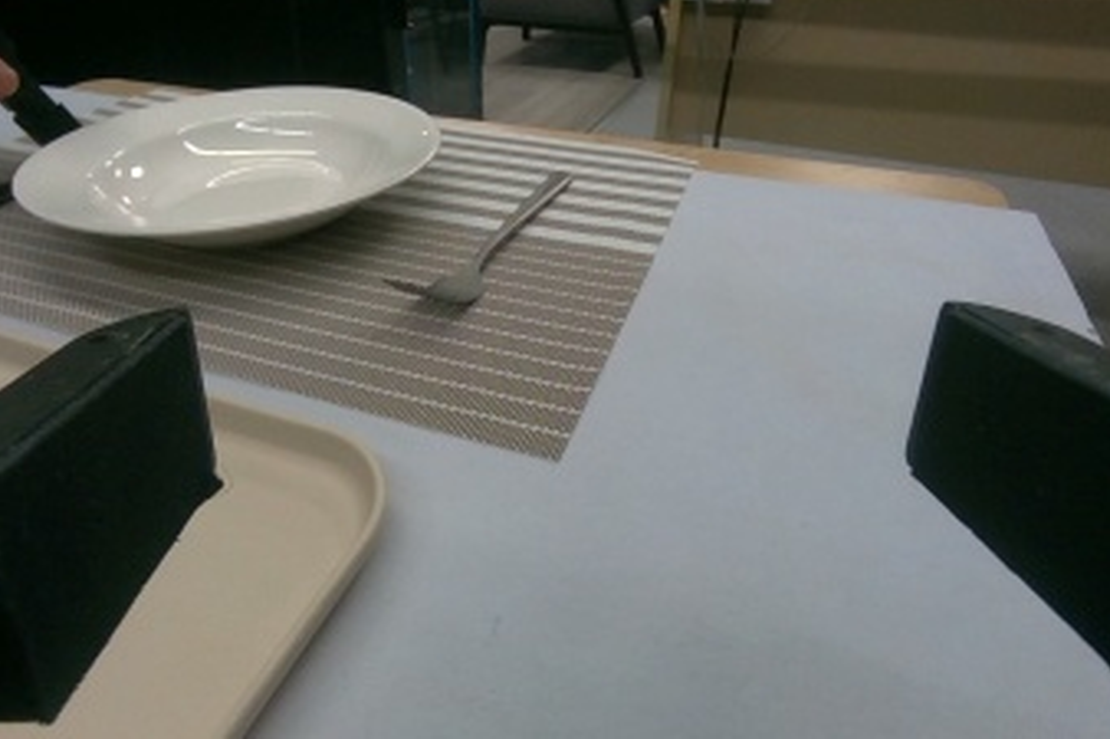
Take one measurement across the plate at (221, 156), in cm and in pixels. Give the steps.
True size ≈ 20.4 cm
Edges: (15, 191), (439, 144)
Size in pixels = √((439 - 15)² + (191 - 144)²) = 427 px
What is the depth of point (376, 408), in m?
0.256
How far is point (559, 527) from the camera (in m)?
0.211
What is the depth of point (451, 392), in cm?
26.3
